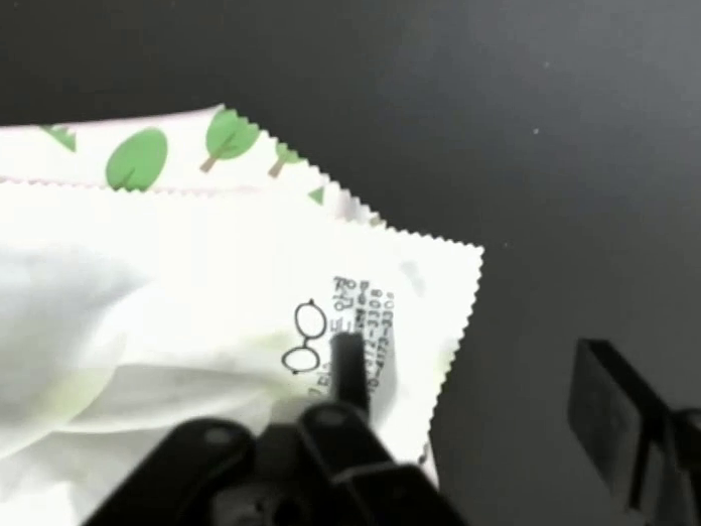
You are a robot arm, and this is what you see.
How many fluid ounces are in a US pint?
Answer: 16 US fluid ounces
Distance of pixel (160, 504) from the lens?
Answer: Seen from the camera, pixel (160, 504) lies at a depth of 0.10 meters.
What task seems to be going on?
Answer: The gripper seems to be picking up or moving a thin cloth on a dark surface.
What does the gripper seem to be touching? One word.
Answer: Cloth
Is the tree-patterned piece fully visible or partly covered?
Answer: It is partly covered by the white piece on top of it.
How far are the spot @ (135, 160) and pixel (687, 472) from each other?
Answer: The distance of the spot @ (135, 160) from pixel (687, 472) is about 0.14 meters.
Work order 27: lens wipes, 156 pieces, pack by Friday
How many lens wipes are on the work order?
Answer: The work order lists 156 pieces.
